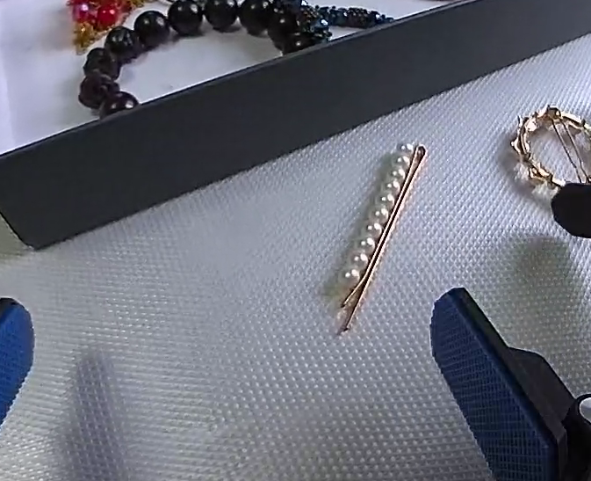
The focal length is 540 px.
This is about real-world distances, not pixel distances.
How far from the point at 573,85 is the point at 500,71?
1.30 inches

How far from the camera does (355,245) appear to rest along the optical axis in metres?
0.15

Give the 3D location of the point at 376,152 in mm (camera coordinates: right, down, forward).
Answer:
(27, -28, 174)

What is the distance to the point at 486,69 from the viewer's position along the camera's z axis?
7.53 inches

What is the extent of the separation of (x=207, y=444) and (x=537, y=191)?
4.95 inches

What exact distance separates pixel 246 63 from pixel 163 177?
0.07 meters

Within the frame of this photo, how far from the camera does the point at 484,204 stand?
0.532 ft

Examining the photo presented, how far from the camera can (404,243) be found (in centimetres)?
15.5

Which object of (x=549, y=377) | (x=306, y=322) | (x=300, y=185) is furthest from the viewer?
(x=300, y=185)

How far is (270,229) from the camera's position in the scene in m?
0.16

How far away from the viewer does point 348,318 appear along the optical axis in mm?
142

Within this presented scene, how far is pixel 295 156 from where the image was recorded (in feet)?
0.57

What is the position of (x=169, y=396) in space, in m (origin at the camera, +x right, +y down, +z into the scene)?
(-0.030, 0.040, 0.129)

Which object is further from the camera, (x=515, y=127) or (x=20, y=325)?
(x=515, y=127)

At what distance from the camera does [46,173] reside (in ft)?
0.42

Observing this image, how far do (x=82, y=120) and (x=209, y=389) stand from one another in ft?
0.35

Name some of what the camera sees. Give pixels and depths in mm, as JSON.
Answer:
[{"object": "round gold openwork hair clip", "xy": [560, 149], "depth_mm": 175}]
